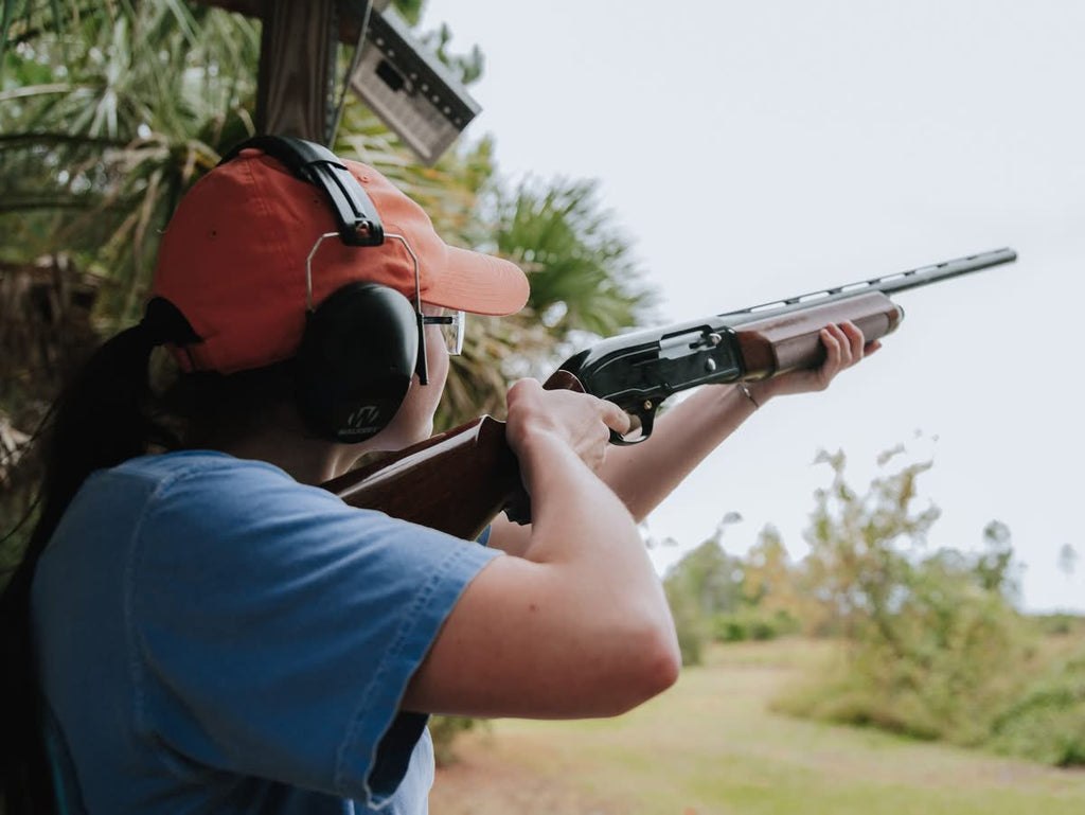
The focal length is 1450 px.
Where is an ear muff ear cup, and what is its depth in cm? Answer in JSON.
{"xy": [356, 361], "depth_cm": 98.2}
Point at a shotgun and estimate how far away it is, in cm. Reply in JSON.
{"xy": [630, 390], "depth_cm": 134.8}
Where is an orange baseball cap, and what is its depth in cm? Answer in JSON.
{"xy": [271, 250], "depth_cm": 97.7}
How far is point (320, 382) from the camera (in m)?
0.990
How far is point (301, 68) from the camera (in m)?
1.835
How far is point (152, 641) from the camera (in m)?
0.861
